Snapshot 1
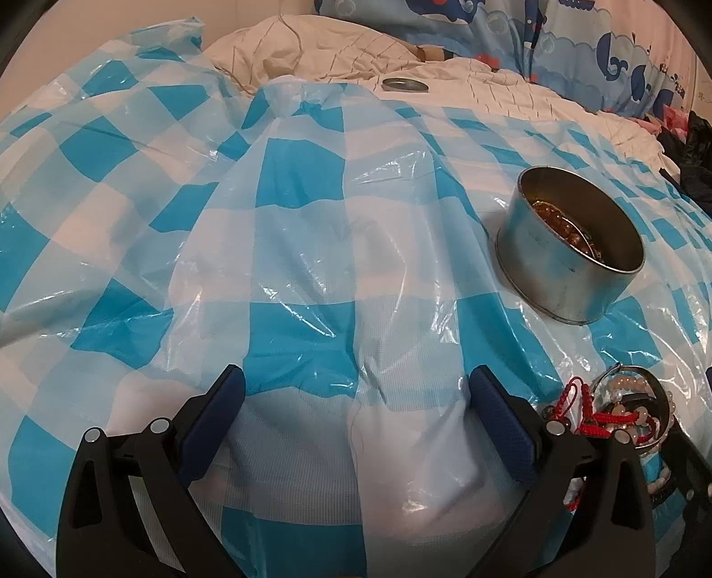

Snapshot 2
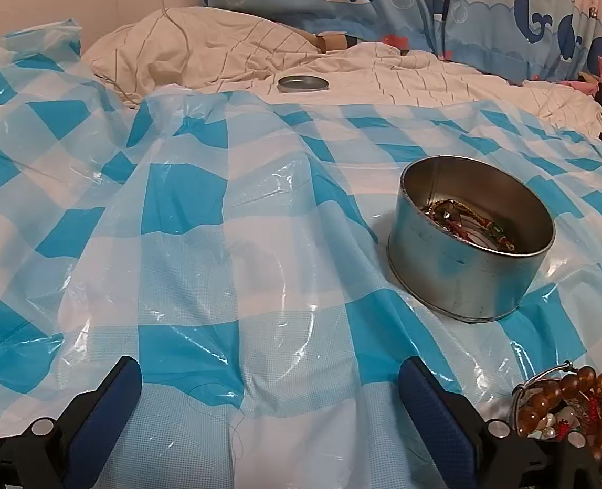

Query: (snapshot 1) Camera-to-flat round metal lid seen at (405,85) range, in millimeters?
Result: Close to 477 millimeters.
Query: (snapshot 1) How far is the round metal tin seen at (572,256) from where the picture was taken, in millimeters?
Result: That's 103 millimeters.
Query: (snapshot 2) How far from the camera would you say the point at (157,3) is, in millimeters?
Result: 793 millimeters, roughly.
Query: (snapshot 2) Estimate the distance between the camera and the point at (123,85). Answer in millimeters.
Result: Estimated at 500 millimeters.
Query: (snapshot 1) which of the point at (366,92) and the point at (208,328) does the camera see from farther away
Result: It would be the point at (366,92).
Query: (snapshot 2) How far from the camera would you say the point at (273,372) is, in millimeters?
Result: It's roughly 135 millimeters from the lens.
